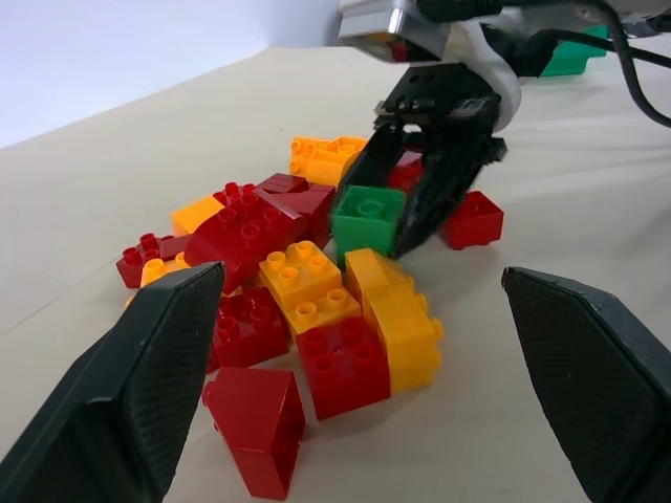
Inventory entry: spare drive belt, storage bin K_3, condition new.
How much is the distance from the green block near column 370, row 217 to point column 475, row 139? Answer: 2.5 in
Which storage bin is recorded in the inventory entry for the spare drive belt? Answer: The recorded storage bin is K_3.
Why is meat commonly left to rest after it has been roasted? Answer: Resting allows the meat to retain more of its juices when it is carved.
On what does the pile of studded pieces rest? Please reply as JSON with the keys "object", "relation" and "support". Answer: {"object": "pile of studded pieces", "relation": "on", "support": "pale surface"}
depth from camera for the green block near column 370, row 217 Answer: 8.0 in
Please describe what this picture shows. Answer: A robotic gripper holds a green toy block beside a pile of red and yellow blocks on a pale surface, with two dark gripper fingers in the foreground.
Is point column 475, row 139 at a shallower depth than point column 405, row 136? Yes or no? Answer: yes
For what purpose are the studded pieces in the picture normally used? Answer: Building things in play
